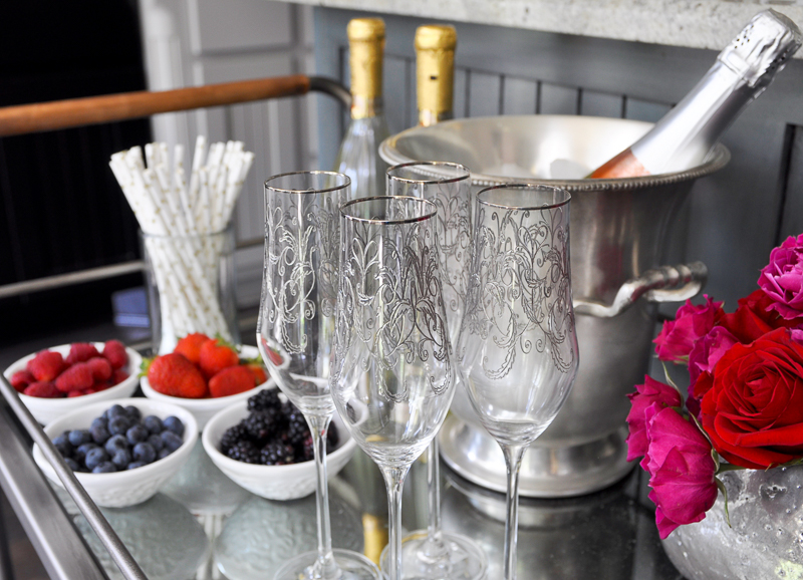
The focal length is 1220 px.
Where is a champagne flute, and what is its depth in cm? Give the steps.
Position in the image: (519, 323)
Edges: (510, 579), (522, 185)
Size in the image = sqrt((522 - 510)^2 + (579 - 185)^2) = 394 px
Actual size ≈ 21.4 cm
Distance = focal length * actual size / size in the image = 1220 * 21.4 / 394 = 66.3 cm
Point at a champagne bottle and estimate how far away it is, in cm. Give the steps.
Position in the image: (364, 110)
Edges: (362, 197), (366, 18)
Size in the image = sqrt((366 - 362)^2 + (197 - 18)^2) = 179 px
Actual size ≈ 14.6 cm
Distance = focal length * actual size / size in the image = 1220 * 14.6 / 179 = 99.5 cm
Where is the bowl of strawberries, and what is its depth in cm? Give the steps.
Position in the image: (205, 375)
Edges: (140, 381), (266, 370)
Size in the image = sqrt((266 - 140)^2 + (381 - 370)^2) = 126 px
Actual size ≈ 9.8 cm
Distance = focal length * actual size / size in the image = 1220 * 9.8 / 126 = 94.9 cm
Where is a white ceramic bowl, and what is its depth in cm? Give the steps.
Position in the image: (131, 478)
Edges: (37, 464), (194, 446)
Size in the image = sqrt((194 - 37)^2 + (464 - 446)^2) = 158 px
Actual size ≈ 10.7 cm
Distance = focal length * actual size / size in the image = 1220 * 10.7 / 158 = 82.6 cm
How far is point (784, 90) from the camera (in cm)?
86.1
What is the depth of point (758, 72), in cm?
75.5
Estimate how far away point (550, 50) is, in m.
1.055
